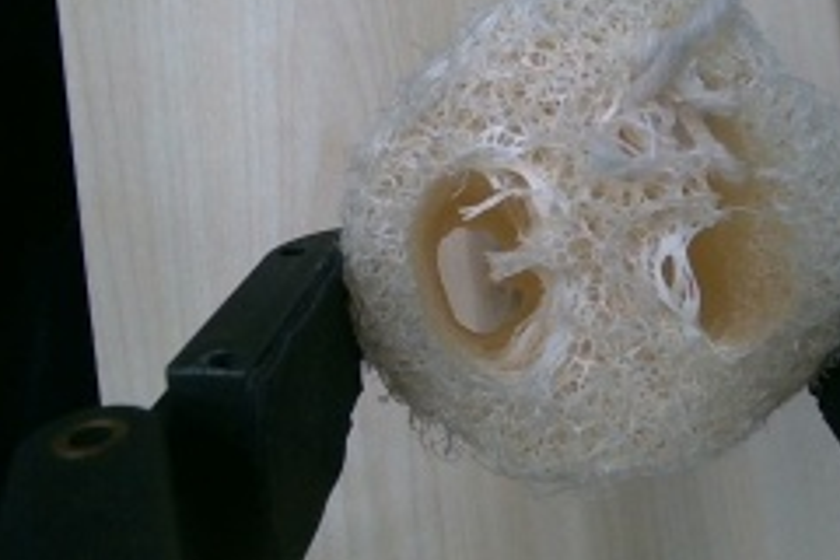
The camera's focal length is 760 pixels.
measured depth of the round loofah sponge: 81 mm
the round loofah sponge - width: 58 mm
